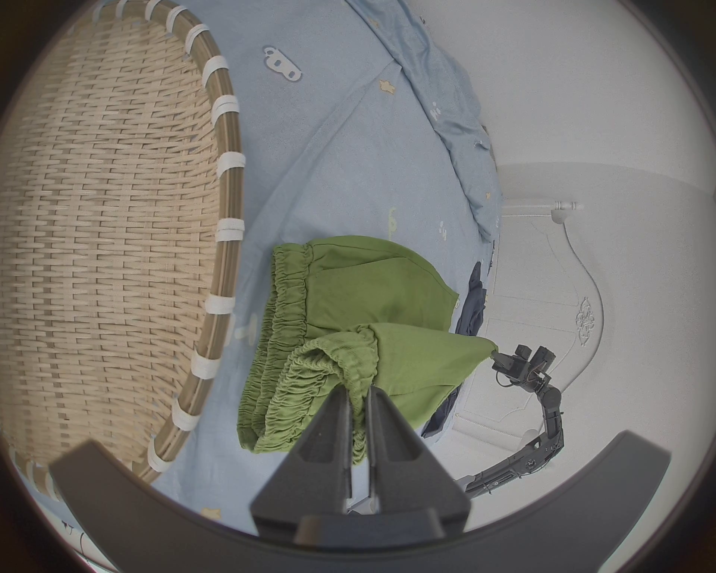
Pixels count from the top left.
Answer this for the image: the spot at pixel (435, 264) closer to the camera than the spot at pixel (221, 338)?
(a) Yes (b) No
(b) No
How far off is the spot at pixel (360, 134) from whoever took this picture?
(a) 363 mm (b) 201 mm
(b) 201 mm
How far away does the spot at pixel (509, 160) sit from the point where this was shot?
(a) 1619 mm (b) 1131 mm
(b) 1131 mm
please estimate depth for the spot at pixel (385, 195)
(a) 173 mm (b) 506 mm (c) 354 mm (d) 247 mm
(d) 247 mm
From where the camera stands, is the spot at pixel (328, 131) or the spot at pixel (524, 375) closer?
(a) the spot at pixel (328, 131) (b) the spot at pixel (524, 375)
(a) the spot at pixel (328, 131)
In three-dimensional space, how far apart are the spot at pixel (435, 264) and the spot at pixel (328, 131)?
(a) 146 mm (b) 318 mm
(b) 318 mm
